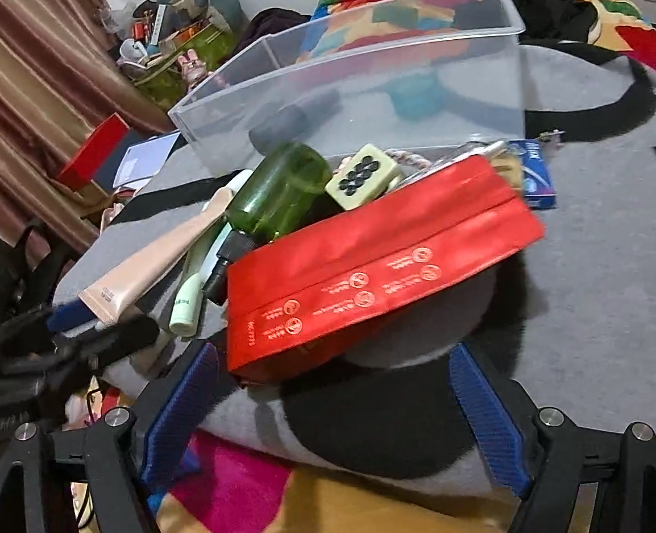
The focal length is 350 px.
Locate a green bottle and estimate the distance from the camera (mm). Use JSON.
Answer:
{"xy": [282, 196], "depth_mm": 175}

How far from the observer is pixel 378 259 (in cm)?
12.5

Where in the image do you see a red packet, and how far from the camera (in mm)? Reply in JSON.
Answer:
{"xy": [373, 270], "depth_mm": 123}

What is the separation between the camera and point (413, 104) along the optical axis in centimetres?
18.2

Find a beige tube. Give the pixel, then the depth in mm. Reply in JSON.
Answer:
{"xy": [157, 264], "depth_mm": 180}

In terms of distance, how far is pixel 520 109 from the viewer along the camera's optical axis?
0.158 m

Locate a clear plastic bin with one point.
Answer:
(356, 71)

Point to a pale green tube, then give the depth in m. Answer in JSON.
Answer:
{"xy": [188, 304], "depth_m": 0.183}

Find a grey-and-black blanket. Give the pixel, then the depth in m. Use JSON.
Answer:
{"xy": [623, 242], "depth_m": 0.117}

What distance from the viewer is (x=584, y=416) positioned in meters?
0.089

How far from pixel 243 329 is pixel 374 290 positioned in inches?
2.13

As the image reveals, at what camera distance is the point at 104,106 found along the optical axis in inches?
58.53

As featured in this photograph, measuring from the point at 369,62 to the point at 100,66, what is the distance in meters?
2.056

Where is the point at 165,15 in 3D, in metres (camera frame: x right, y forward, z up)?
(-0.898, 1.404, 1.360)

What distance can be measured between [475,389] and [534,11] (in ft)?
2.353

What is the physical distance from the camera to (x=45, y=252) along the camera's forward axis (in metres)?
1.298

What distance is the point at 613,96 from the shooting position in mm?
166

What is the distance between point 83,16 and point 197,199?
86.62 inches

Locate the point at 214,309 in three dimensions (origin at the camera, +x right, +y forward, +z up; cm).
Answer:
(-6.4, 19.1, -2.5)

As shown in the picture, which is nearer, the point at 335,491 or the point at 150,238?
the point at 335,491

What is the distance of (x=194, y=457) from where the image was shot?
0.187 meters

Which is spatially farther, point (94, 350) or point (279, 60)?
point (279, 60)

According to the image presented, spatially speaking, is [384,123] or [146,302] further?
[146,302]
